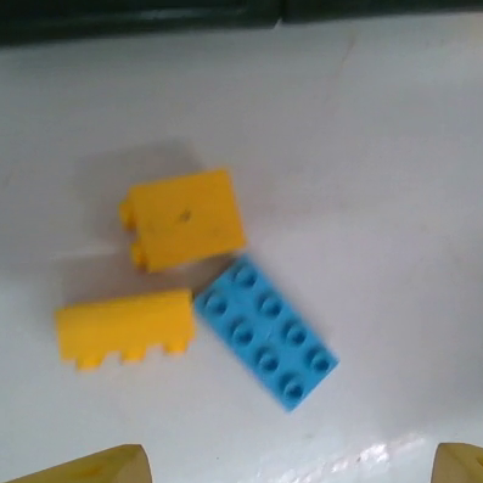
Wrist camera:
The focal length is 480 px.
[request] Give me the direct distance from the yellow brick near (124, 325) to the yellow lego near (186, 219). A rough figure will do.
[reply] The 3D distance between the yellow brick near (124, 325) and the yellow lego near (186, 219) comes to 4 cm.
